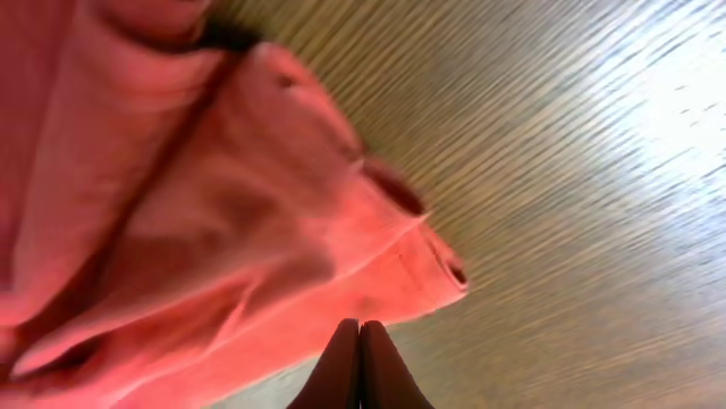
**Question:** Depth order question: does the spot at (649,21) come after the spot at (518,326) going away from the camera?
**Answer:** nope

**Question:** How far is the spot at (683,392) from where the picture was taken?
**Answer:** 15.0 centimetres

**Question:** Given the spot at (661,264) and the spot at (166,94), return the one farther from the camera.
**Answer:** the spot at (661,264)

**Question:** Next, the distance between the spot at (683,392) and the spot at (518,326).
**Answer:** 8.2 centimetres

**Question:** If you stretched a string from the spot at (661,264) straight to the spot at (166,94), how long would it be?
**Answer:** 15.0 centimetres

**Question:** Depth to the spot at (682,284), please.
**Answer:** 11.7 centimetres

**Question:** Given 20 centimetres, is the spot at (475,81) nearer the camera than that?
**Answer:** yep

